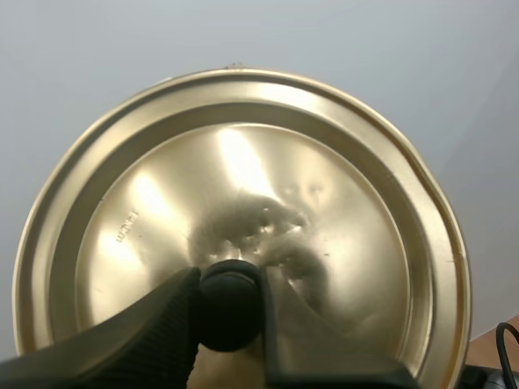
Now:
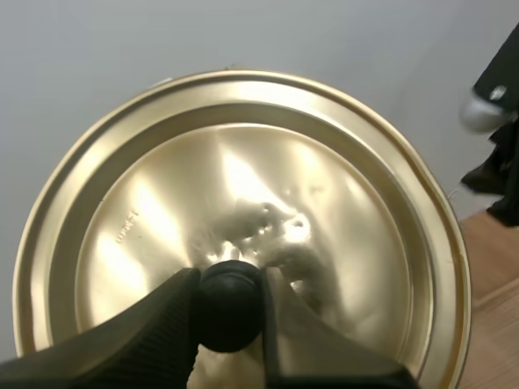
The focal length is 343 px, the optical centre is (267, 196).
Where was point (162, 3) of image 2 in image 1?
hidden
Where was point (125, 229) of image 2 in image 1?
moved
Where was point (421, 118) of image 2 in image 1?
hidden
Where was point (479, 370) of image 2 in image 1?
out of view
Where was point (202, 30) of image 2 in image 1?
hidden
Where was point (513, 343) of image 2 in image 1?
out of view
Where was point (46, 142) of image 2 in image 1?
hidden
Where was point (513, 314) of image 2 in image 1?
out of view
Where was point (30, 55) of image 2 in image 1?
hidden
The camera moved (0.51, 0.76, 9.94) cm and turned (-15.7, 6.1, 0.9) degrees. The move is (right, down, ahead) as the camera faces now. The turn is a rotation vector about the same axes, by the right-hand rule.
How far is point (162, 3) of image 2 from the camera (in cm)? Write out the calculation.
In image 1: hidden, so can't triangulate
Depth by eye ≈ 30.0 cm
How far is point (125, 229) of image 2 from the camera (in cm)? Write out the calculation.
In image 1: it moved, so can't triangulate
Depth by eye ≈ 14.4 cm
